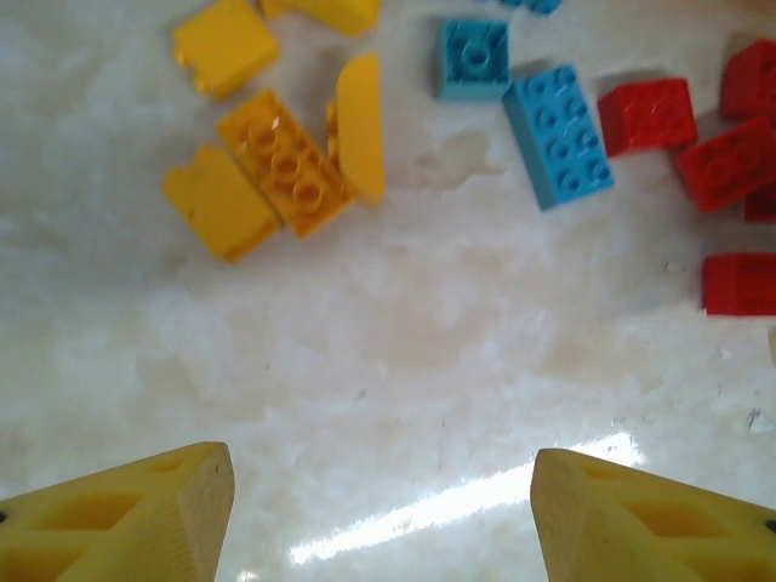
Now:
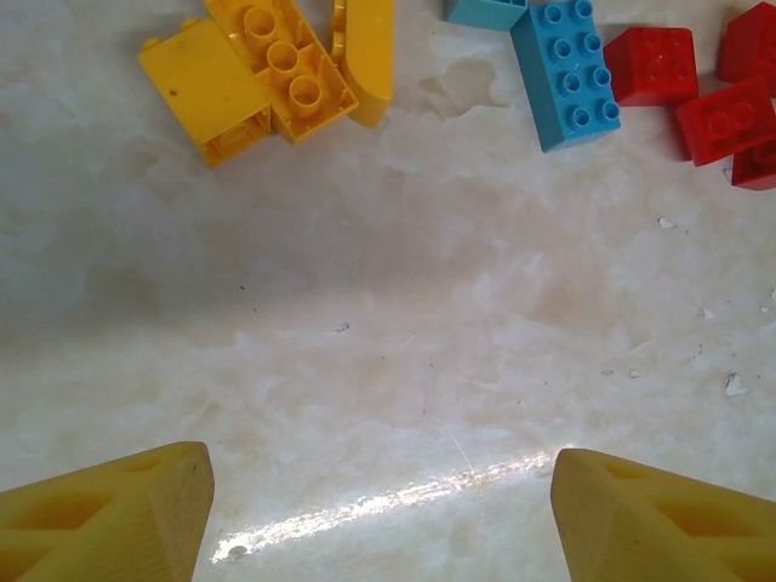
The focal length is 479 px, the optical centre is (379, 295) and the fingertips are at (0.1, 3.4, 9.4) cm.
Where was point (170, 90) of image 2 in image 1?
[189, 212]
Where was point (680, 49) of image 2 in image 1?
[674, 99]
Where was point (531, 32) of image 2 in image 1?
[519, 104]
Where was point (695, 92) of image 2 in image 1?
[693, 138]
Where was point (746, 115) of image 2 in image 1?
[749, 157]
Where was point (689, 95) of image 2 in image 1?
[687, 141]
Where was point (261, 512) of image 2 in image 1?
[296, 565]
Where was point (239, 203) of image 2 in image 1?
[259, 291]
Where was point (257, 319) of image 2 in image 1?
[282, 394]
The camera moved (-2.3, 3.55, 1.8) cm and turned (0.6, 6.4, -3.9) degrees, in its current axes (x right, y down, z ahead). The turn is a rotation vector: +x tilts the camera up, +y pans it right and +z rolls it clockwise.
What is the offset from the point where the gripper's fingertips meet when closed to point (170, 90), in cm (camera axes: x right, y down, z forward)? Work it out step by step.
In image 1: (189, 212)
Lens distortion: small
With the camera's turn undone = (189, 212) rotated by (-0.6, -6.4, 3.9) degrees = (131, 198)
Shift in y = 198 - 90 = 108 px
Pixels from centre = 198 - 295 = -97 px
Depth = (focal length * move down - pixels from centre * move ahead) / shift = (479 * 3.55 - (-97) * 1.8) / 108 = (1700.45 - (-174.6)) / 108 = 1875.05 / 108 = 17.4 cm
Right of the camera = (x - centre x) * depth / focal length = (170 - 379) * 17.4 / 479 = -7.6 cm
Down from the camera = (y - centre y) * depth / focal length = (90 - 295) * 17.4 / 479 = -7.4 cm
From the fingertips = (right, down, depth) - fingertips = (-7.6, -7.4, 17.4) - (0.1, 3.4, 9.4) = (-7.7, -10.8, 8.0) cm
Between the fingers? no
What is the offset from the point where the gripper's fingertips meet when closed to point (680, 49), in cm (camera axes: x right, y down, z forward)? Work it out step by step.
In image 1: (674, 99)
Lens distortion: small
With the camera's turn undone = (674, 99) rotated by (-0.6, -6.4, 3.9) degrees = (615, 134)
Shift in y = 134 - 49 = 85 px
Pixels from centre = 134 - 295 = -161 px
Depth = (focal length * move down - pixels from centre * move ahead) / shift = (479 * 3.55 - (-161) * 1.8) / 85 = (1700.45 - (-289.8)) / 85 = 1990.25 / 85 = 23.4 cm
Right of the camera ~ 14.9 cm
Down from the camera ~ -12.2 cm
From the fingertips = (right, down, depth) - fingertips = (14.9, -12.2, 23.4) - (0.1, 3.4, 9.4) = (14.8, -15.6, 14.0) cm
Between the fingers? no
